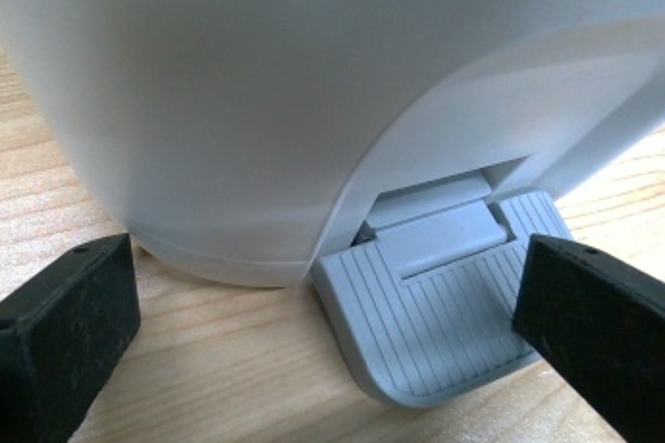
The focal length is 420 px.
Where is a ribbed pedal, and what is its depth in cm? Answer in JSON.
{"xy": [432, 316], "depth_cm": 9.7}
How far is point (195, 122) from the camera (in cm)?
5.7
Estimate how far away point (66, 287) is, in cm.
6.6
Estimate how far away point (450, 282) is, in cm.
10.1
